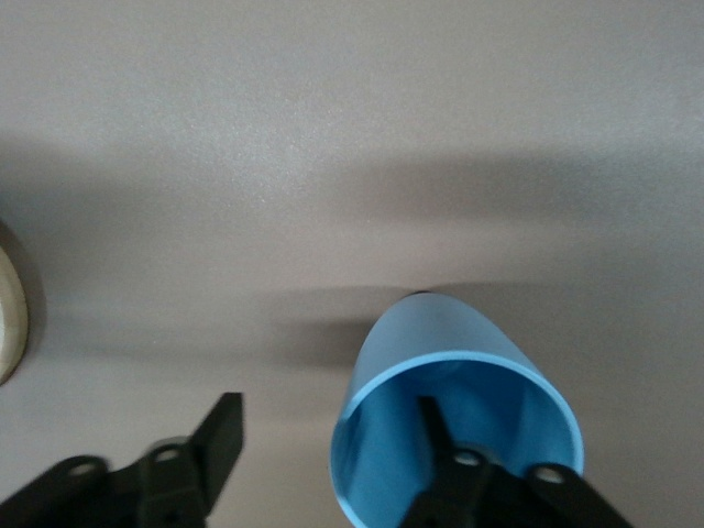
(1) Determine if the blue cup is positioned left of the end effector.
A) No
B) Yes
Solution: A)
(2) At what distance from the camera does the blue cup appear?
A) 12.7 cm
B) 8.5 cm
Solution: A)
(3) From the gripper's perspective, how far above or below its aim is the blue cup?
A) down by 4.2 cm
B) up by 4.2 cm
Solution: B)
